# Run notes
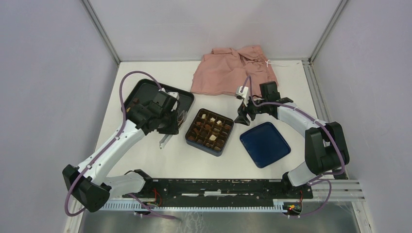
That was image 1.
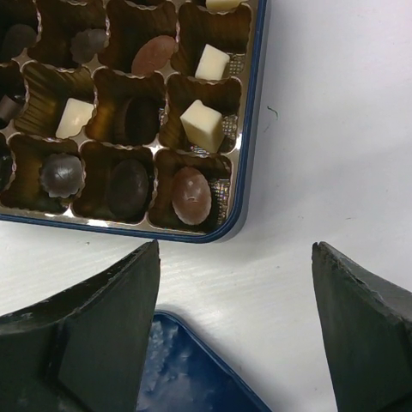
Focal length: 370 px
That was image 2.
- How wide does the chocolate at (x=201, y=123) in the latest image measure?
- A grasp on the chocolate at (x=201, y=123) in the latest image requires a jaw opening of about 27 millimetres.
